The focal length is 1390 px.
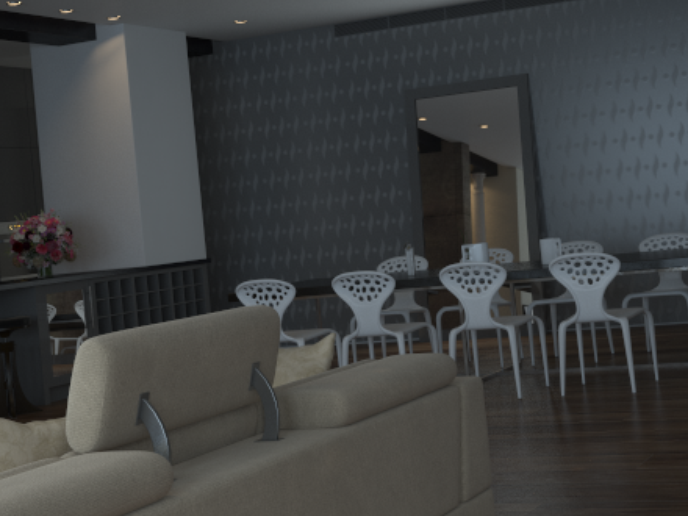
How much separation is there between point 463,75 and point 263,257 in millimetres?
2679

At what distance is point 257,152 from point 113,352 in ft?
33.8

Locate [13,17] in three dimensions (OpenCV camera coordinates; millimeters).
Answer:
(-2580, -1887, 11039)

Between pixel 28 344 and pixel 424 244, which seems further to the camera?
pixel 424 244

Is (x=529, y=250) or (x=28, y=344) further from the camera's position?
(x=529, y=250)

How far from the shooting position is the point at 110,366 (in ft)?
10.4

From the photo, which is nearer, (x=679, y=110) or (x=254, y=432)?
(x=254, y=432)

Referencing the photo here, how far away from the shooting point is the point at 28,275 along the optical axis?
46.0ft

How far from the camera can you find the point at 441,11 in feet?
40.8

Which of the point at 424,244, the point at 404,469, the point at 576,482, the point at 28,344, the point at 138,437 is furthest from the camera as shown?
the point at 424,244

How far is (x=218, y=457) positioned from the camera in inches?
140

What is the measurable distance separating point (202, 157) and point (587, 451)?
803cm

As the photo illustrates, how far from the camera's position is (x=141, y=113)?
12.0 m

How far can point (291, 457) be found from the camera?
3531 mm

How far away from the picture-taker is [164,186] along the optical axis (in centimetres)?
1221

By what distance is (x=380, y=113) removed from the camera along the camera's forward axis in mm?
12793

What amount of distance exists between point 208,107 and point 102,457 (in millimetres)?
10783

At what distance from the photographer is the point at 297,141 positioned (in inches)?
520

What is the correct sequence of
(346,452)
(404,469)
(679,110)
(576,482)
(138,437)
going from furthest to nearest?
(679,110) > (576,482) > (404,469) > (346,452) > (138,437)

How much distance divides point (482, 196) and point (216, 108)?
9.65ft

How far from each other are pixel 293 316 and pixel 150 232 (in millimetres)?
1956

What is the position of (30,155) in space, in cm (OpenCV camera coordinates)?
(-311, -103, 1416)

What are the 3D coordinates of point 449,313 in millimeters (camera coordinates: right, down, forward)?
(945, 493, 12399)
